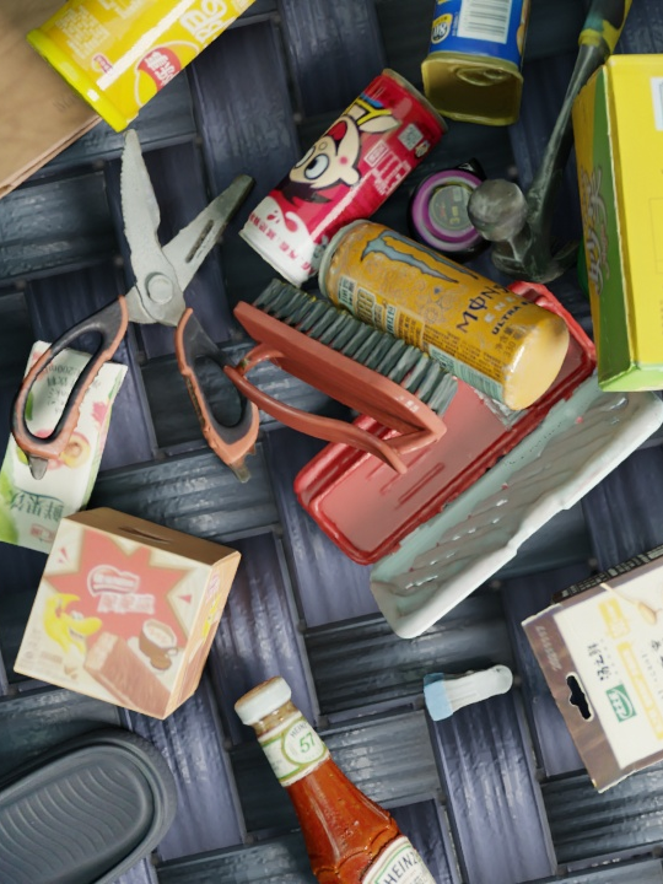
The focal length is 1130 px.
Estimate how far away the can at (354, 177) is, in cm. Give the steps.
Edge pixels: (421, 93), (267, 263)
True size parallel to the image plane ≈ 13.8 cm
Size in pixels = √((421 - 267)² + (263 - 93)²) = 229 px
Distance from the camera = focal length · true size / size in pixels = 1130 · 13.8 / 229 = 68.1 cm
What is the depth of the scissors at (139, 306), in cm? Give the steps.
Edge pixels: (243, 174), (241, 479)
True size parallel to the image plane ≈ 18.1 cm
Size in pixels = √((243 - 241)² + (479 - 174)²) = 305 px
Distance from the camera = focal length · true size / size in pixels = 1130 · 18.1 / 305 = 67.1 cm
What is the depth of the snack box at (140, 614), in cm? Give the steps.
Edge pixels: (156, 523), (97, 699)
True size parallel to the image plane ≈ 11.1 cm
Size in pixels = √((156 - 97)² + (699 - 523)²) = 186 px
Distance from the camera = focal length · true size / size in pixels = 1130 · 11.1 / 186 = 67.4 cm
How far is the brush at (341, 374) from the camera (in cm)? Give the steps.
Edge pixels: (236, 318), (442, 421)
True size parallel to the image plane ≈ 13.3 cm
Size in pixels = √((442 - 236)² + (421 - 318)²) = 230 px
Distance from the camera = focal length · true size / size in pixels = 1130 · 13.3 / 230 = 65.3 cm
